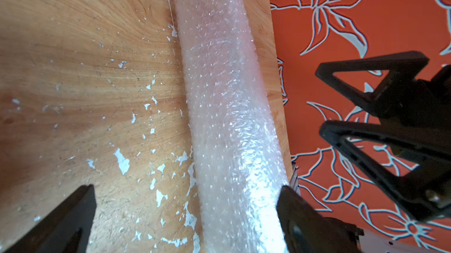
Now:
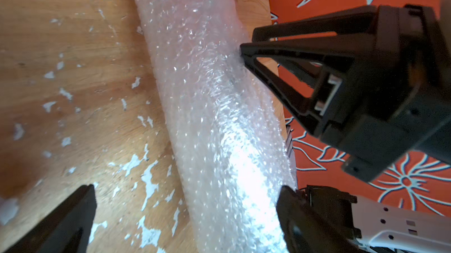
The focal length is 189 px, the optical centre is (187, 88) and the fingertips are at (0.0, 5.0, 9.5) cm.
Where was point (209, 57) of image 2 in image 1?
[230, 90]
